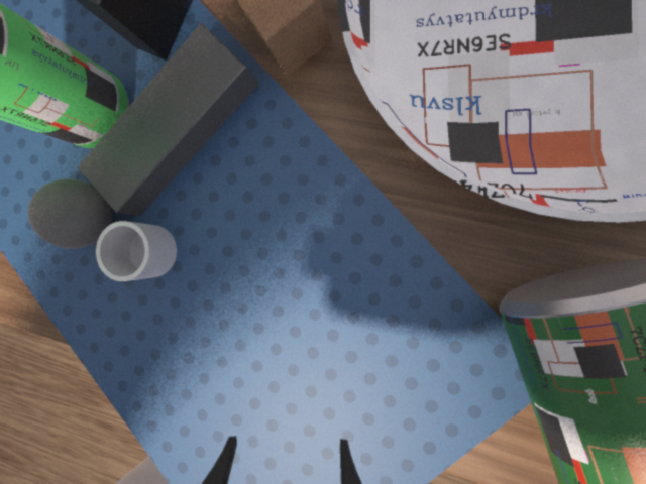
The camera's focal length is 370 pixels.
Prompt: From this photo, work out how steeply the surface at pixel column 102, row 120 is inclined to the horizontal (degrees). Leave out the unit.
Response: 90

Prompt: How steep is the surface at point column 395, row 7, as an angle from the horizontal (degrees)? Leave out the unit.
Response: 28

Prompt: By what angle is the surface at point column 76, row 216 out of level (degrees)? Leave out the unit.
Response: 51

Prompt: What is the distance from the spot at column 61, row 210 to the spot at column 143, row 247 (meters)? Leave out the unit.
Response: 0.049

